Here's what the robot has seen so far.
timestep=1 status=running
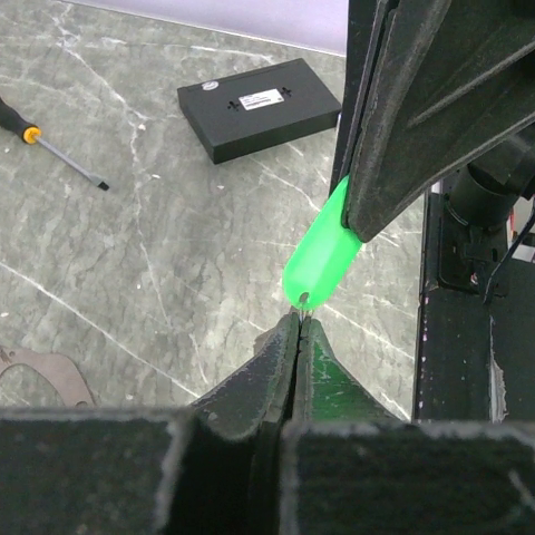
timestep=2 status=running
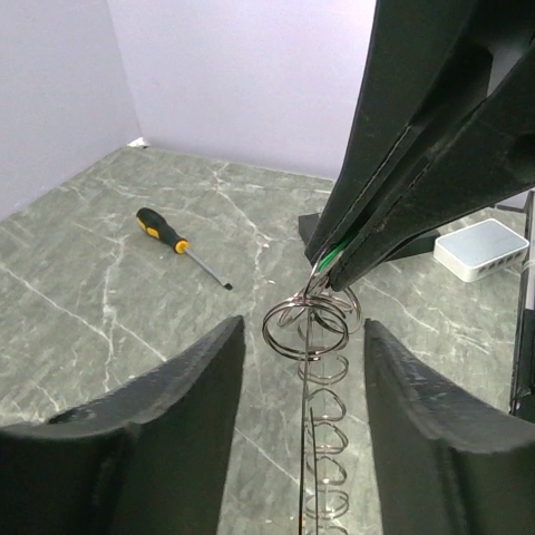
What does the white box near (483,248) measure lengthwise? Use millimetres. approx. 118 millimetres
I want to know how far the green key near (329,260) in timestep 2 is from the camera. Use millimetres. approx. 131 millimetres
